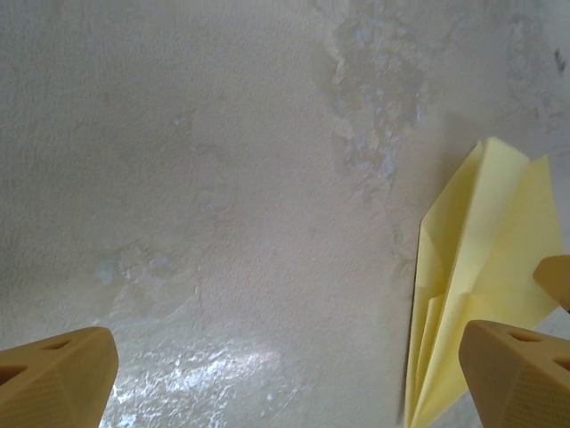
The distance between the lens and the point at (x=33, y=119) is 0.109 metres.
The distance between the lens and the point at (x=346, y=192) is 0.189 metres.
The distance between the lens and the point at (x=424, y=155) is 0.226 metres.
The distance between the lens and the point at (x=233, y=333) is 0.155 metres.
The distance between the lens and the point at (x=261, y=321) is 0.163 metres.
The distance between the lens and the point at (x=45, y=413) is 0.069 metres.
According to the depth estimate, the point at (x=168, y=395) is 0.139 metres from the camera.
